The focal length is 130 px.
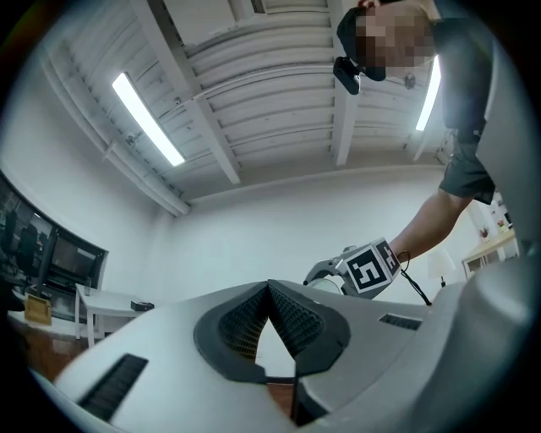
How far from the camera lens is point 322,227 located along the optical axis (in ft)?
4.151

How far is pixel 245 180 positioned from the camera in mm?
1672

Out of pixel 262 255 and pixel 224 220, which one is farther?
pixel 224 220

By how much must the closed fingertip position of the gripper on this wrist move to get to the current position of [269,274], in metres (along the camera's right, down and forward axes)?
(-0.011, 0.553, 1.081)

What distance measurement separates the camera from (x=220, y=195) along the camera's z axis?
1813 mm

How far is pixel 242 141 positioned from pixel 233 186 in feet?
1.983

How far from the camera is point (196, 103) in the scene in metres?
0.829

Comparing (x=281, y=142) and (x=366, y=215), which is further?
(x=281, y=142)

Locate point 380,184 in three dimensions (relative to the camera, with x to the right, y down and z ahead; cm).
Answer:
(141.2, -36.5, 129.6)

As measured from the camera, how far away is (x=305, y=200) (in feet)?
4.803

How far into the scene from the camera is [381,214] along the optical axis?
1.135 m

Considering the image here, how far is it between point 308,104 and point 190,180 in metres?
1.941

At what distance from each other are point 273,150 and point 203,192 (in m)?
1.230

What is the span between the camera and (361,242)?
108.2cm

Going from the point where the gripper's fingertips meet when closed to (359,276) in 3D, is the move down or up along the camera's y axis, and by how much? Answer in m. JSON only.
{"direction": "down", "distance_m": 0.054}

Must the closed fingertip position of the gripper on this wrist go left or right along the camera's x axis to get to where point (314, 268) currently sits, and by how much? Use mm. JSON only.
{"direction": "right", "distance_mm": 105}

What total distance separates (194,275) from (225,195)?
3.818 ft

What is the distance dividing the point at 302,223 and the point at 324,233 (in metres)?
0.255

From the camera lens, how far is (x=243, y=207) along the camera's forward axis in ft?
5.438

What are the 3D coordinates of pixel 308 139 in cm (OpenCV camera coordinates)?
(48.3, -90.3, 139.9)

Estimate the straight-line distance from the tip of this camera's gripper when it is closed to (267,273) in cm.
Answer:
121.9

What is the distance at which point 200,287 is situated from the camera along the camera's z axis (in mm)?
1245

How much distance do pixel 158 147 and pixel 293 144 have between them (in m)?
1.470

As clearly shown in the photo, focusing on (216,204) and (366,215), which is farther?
(216,204)

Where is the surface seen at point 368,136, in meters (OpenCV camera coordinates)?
(1.307, -1.013, 1.271)
